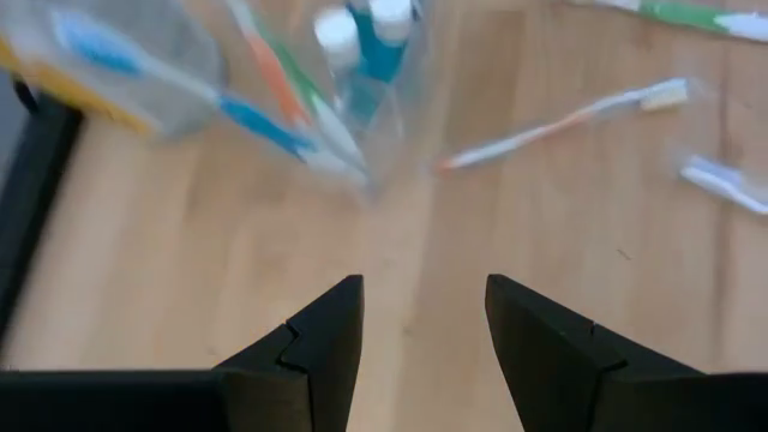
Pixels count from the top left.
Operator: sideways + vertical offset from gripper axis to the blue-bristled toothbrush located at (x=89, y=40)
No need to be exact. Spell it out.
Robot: left twelve centimetres and up seven centimetres
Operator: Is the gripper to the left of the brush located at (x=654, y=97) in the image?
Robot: yep
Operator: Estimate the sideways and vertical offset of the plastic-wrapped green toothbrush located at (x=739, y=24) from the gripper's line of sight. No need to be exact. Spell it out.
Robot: right twenty-four centimetres and up nine centimetres
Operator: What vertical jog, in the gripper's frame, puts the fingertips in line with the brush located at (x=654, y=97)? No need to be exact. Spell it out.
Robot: up four centimetres
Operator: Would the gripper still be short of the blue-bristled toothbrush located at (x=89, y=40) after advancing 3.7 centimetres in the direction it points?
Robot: yep
